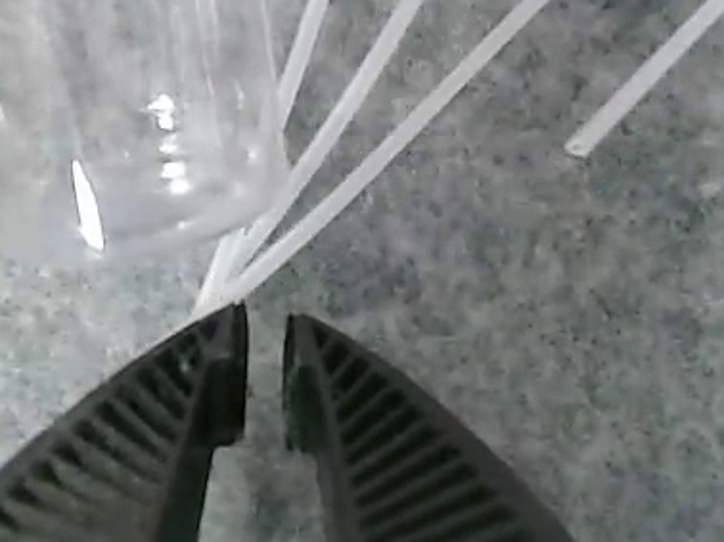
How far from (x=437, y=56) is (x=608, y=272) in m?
0.046

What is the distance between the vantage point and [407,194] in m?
0.141

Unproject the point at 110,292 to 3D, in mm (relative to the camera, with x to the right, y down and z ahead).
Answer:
(-40, 3, 135)

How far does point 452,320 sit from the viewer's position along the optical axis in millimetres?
142

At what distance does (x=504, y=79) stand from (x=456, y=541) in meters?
0.080

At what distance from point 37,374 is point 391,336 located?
5.5 centimetres

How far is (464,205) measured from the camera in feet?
0.466

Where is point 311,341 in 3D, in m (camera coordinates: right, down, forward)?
(-0.007, 0.010, 0.123)

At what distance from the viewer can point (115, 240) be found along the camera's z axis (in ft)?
0.442

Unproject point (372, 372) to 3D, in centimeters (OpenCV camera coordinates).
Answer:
(0.1, 1.3, 11.7)

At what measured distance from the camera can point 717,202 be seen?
0.483ft

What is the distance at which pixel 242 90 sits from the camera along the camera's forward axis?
138 millimetres

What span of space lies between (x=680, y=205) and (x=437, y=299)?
44mm

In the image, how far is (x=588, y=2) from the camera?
5.71 inches

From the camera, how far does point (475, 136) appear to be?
0.142 m

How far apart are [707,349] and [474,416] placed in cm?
4.1

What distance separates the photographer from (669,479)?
0.146 metres
